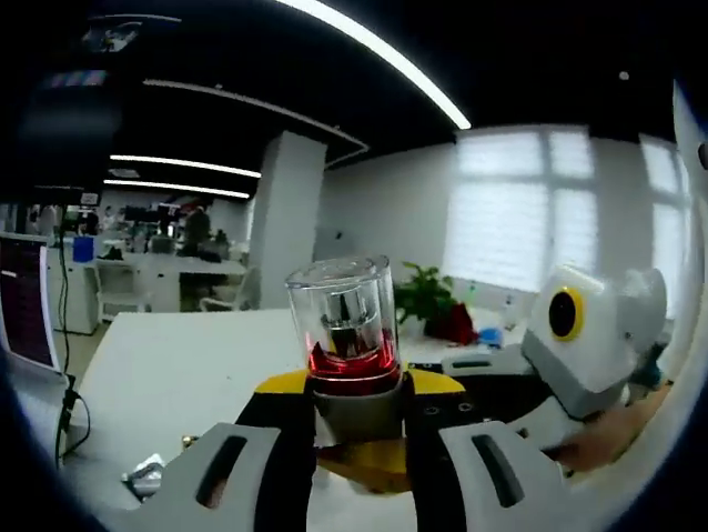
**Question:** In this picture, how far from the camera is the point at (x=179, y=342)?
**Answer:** 0.654 m

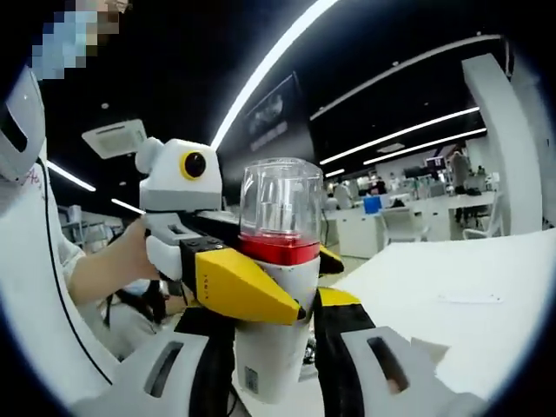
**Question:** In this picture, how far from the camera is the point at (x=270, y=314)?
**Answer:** 0.063 m

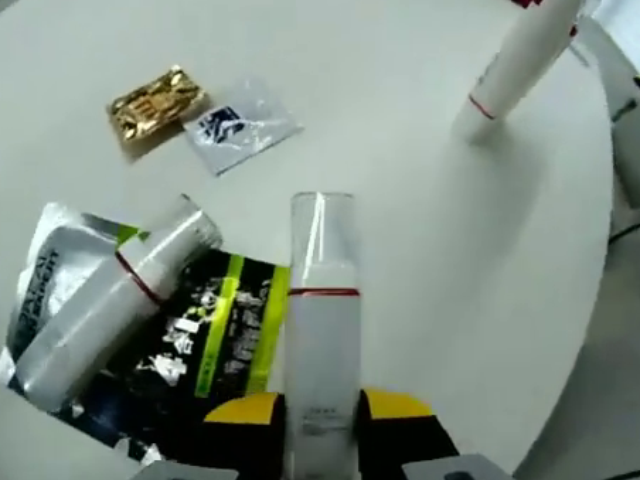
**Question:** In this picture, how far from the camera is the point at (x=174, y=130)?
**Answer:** 0.165 m

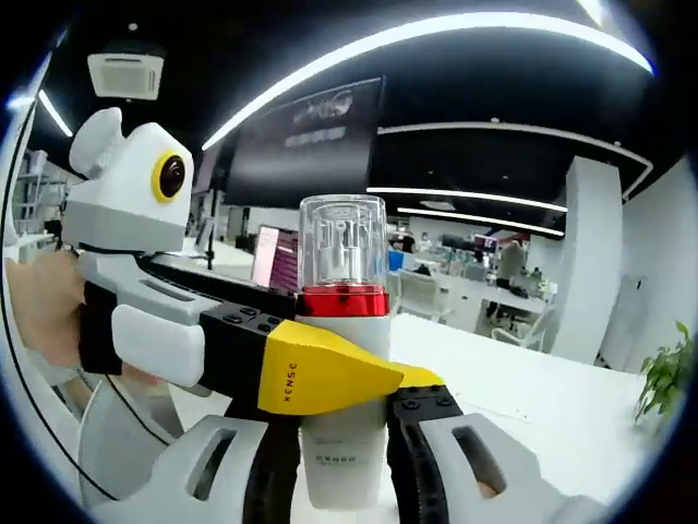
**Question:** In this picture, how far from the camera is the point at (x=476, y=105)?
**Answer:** 1.829 m

